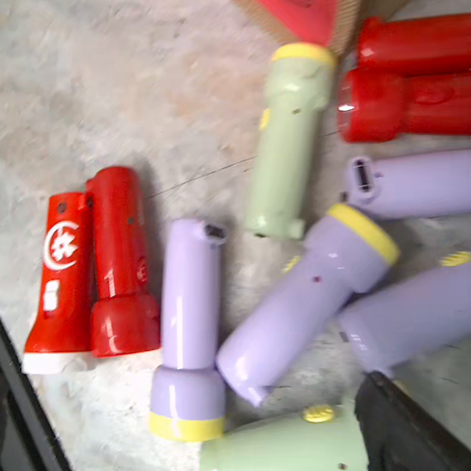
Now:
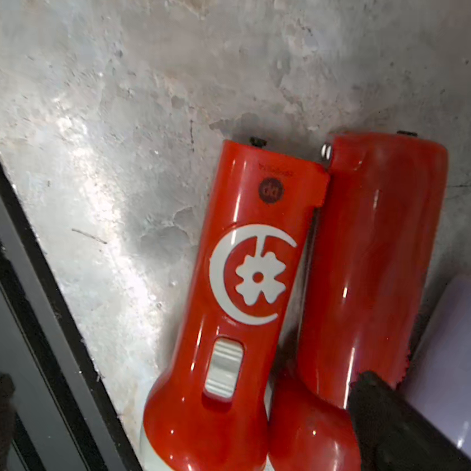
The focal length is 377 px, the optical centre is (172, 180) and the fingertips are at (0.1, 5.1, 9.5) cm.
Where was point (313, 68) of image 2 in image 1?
[94, 163]
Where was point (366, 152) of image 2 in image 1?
[97, 179]
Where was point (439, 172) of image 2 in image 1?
[132, 175]
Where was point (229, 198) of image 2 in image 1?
[48, 218]
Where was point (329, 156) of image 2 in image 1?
[87, 188]
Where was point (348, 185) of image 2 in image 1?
[96, 196]
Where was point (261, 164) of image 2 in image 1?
[58, 199]
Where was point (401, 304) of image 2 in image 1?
[123, 235]
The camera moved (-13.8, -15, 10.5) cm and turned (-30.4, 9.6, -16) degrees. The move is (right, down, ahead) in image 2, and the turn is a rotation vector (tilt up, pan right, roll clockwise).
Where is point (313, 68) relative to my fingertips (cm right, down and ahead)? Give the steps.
Same point in image 1: (94, 163)
Lens distortion: small
With the camera's turn undone = (94, 163) rotated by (30.4, -9.6, 16) degrees = (43, -110)
Shift in x = 43 − 313 = -270 px
Pixels from centre = 43 − 172 = -129 px
Depth = (focal length × move right − pixels from centre × move ahead) / shift = (377 × (-13.8) − (-129) × 10.5) / (-270) = (-5202.6 − (-1354.5)) / (-270) = -3848.1 / (-270) = 14.3 cm
Right of the camera ≈ 5.3 cm
Down from the camera ≈ -4.0 cm
Offset = (right, down, depth) − fingertips = (5.3, -4.0, 14.3) − (0.1, 5.1, 9.5) = (5.2, -9.1, 4.8) cm
Between the fingers? no
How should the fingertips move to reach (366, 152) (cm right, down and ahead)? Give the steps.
Same point in image 1: (97, 179)
Lens distortion: small
With the camera's turn undone = (97, 179) rotated by (30.4, -9.6, 16) degrees = (44, -85)
Shift in x = 44 − 366 = -322 px
Pixels from centre = 44 − 172 = -128 px
Depth = (focal length × move right − pixels from centre × move ahead) / shift = (377 × (-13.8) − (-128) × 10.5) / (-322) = (-5202.6 − (-1344)) / (-322) = -3858.6 / (-322) = 12.0 cm
Right of the camera = (x − centre x) × depth / focal length = (366 − 172) × 12.0 / 377 = 6.2 cm
Down from the camera = (y − centre y) × depth / focal length = (152 − 180) × 12.0 / 377 = -0.9 cm
Offset = (right, down, depth) − fingertips = (6.2, -0.9, 12.0) − (0.1, 5.1, 9.5) = (6.1, -6.0, 2.5) cm
Between the fingers? no
